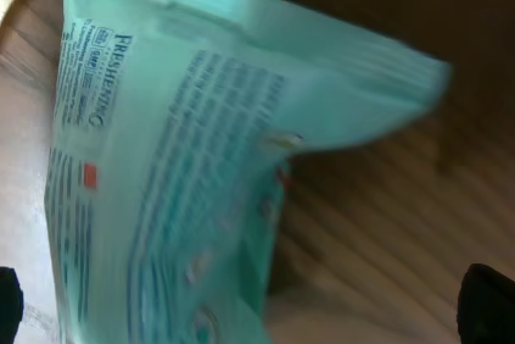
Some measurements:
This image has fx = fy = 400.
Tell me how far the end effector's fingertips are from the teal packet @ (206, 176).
About 1.3 in.
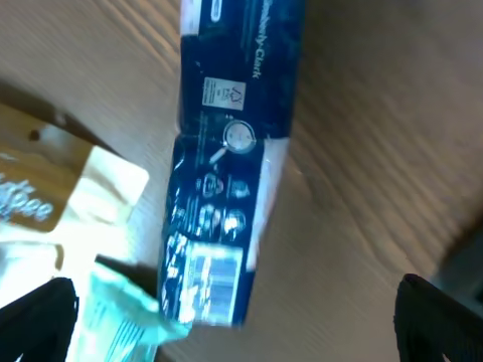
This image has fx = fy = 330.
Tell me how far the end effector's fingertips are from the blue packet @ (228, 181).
About 3.4 in.
